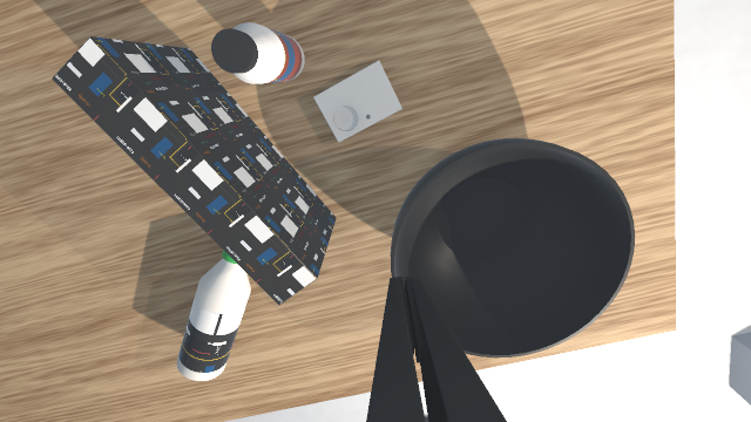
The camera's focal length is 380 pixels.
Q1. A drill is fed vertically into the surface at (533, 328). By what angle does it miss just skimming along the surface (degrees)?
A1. 8

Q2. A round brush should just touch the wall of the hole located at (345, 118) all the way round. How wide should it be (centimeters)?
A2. 2.8

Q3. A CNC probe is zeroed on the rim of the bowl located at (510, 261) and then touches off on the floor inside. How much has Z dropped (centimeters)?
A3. 10.9

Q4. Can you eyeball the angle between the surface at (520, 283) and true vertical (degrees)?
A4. 42

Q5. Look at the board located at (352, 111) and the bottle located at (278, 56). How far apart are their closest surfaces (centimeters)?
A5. 2.8

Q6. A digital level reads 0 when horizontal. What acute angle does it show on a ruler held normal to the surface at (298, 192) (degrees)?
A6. 0

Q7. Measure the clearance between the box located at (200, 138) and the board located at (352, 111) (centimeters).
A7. 6.5

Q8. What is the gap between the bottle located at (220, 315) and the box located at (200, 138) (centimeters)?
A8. 5.7

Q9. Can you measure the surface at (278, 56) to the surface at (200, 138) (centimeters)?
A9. 9.4

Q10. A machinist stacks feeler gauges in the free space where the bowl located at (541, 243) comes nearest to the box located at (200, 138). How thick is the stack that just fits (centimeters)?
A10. 6.6

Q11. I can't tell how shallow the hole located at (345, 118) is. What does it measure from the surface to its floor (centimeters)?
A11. 0.4

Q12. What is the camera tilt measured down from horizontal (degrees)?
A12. 70

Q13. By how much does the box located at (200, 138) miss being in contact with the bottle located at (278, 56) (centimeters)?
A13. 4.9

